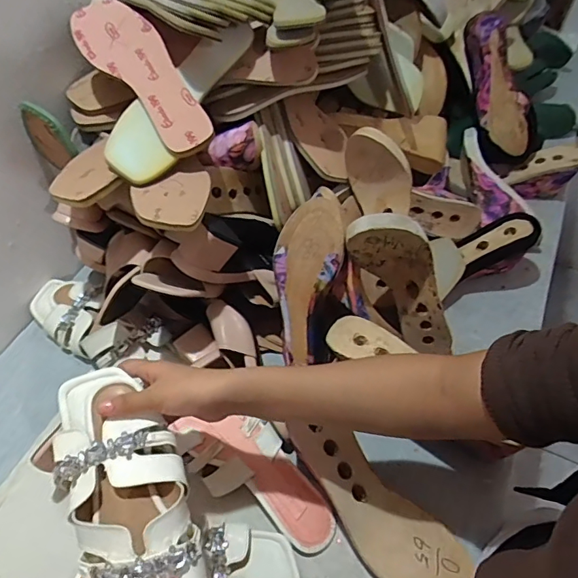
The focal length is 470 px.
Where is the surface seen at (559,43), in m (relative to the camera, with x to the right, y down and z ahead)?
(0.616, -0.559, 1.069)

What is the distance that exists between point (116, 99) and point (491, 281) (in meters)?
0.59

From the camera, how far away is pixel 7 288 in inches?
25.33

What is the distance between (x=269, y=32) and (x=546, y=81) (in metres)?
0.70

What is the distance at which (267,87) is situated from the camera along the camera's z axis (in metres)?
0.59

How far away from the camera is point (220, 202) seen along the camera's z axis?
23.73 inches

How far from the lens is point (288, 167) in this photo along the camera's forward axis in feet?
2.05

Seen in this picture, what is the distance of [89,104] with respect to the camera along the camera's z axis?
1.984 feet

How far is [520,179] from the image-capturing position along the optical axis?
776 millimetres

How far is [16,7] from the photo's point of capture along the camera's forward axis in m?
0.53

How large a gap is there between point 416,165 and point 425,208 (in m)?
0.09

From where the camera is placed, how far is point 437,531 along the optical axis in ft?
1.64

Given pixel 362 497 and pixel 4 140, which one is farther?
pixel 4 140

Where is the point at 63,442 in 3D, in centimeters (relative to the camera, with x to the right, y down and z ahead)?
(-20.3, 13.9, 42.0)

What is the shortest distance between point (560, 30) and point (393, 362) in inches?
41.01

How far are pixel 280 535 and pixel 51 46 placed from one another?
0.65 meters

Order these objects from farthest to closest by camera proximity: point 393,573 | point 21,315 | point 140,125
point 21,315 > point 140,125 > point 393,573

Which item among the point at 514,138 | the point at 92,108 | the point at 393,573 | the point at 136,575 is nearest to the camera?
the point at 136,575

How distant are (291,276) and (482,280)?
1.111ft

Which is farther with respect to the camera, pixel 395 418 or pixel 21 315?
pixel 21 315

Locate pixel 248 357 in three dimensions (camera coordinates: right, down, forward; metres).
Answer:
(-0.049, 0.084, 0.573)

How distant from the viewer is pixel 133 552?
0.37 meters

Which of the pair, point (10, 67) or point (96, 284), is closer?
point (10, 67)
